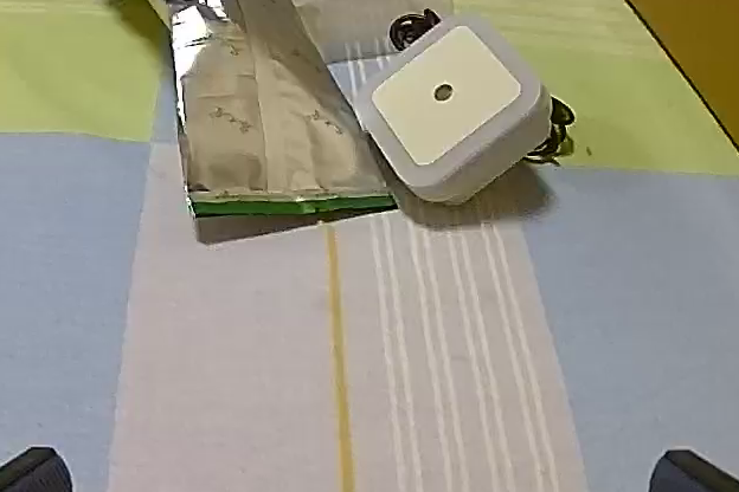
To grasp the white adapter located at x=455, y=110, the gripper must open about 6.6 cm.
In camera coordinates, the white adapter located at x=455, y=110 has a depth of 33.8 cm.
